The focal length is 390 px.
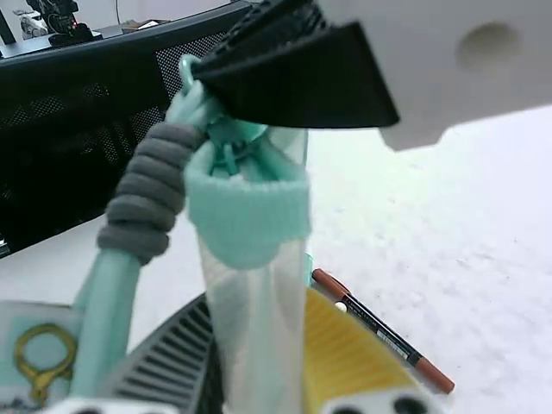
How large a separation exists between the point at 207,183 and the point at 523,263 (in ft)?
1.089

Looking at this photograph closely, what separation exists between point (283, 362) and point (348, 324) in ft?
0.064

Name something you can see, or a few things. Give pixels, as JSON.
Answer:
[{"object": "brown-and-black pen", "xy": [379, 335]}]

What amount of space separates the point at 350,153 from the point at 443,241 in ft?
0.669

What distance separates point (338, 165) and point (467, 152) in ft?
0.512

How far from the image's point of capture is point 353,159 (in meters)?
0.515

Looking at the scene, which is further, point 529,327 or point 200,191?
point 529,327

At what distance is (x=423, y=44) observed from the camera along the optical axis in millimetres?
79

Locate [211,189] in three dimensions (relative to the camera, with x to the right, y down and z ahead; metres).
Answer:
(-0.014, -0.004, 0.085)

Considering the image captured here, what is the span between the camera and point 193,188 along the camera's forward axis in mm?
88

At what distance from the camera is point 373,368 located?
85mm

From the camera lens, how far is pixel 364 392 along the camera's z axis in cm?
8.1

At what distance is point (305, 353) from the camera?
0.095m

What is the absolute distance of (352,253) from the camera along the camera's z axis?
14.75 inches

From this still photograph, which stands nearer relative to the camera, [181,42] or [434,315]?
[434,315]

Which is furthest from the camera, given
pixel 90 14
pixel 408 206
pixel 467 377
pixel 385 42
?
pixel 90 14

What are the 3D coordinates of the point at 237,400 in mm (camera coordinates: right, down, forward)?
(-10, 48, 99)

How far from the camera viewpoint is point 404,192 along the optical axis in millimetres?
434
